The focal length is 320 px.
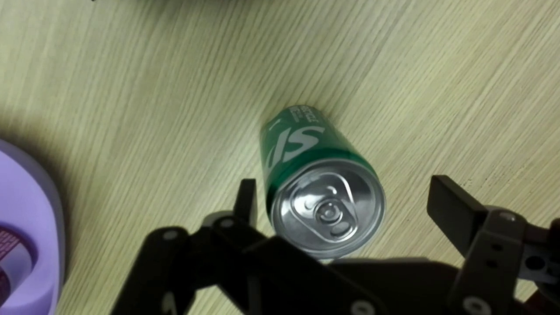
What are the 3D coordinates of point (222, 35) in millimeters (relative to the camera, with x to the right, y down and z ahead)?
(-41, -79, 214)

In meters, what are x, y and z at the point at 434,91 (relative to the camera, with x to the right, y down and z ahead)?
(0.113, -0.047, 0.239)

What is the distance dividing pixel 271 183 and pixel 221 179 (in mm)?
109

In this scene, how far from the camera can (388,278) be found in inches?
3.42

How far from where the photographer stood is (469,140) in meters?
0.256

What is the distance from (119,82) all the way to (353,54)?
16.3cm

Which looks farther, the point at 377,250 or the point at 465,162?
the point at 377,250

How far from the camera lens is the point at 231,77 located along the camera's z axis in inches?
8.80

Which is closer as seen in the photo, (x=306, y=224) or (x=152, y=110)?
(x=306, y=224)

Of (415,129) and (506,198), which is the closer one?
(415,129)

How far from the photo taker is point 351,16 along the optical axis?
21.6 cm

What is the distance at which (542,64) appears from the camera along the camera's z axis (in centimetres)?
23.9

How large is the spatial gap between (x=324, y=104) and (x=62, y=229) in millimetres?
212

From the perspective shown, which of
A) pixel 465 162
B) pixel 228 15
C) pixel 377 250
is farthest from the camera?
pixel 377 250

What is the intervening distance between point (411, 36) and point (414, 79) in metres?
0.031

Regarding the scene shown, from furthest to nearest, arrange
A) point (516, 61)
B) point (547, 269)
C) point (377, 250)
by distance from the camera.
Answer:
point (377, 250), point (516, 61), point (547, 269)

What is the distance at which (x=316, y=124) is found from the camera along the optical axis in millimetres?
180

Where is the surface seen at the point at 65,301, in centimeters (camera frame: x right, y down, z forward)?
(-19.0, 12.9, 27.9)

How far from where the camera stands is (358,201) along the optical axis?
0.146 m

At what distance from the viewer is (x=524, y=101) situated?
0.813ft

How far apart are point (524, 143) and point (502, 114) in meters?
0.035

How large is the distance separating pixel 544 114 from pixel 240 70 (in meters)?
0.240

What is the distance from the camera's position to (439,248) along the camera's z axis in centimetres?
29.1
